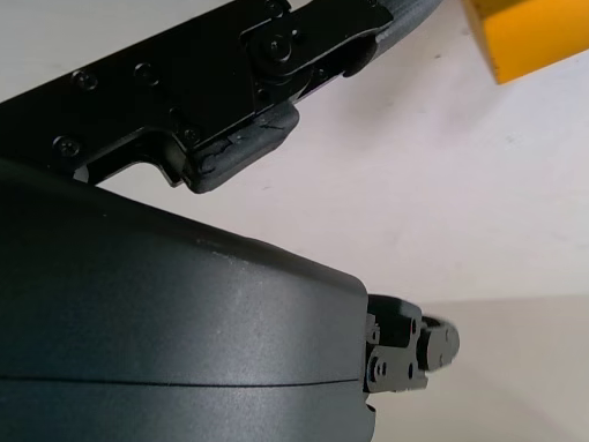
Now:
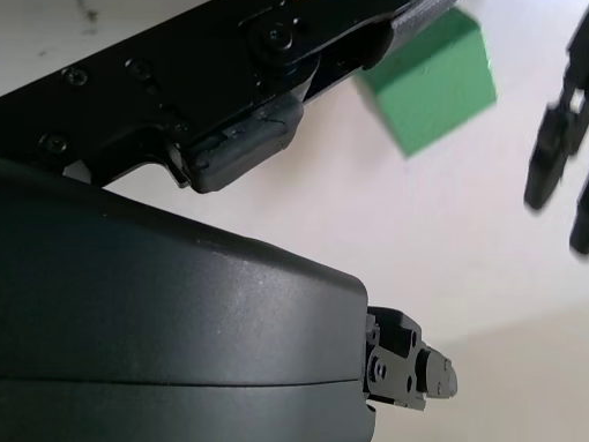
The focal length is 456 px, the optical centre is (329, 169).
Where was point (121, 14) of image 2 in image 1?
out of view
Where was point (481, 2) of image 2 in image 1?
out of view
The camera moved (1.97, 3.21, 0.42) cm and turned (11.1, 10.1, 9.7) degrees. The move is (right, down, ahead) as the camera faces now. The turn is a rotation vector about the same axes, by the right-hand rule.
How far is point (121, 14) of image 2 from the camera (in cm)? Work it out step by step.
In image 1: out of view, so can't triangulate
Depth by eye ≈ 26.2 cm
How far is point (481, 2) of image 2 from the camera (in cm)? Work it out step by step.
In image 1: out of view, so can't triangulate
Depth by eye ≈ 33.3 cm
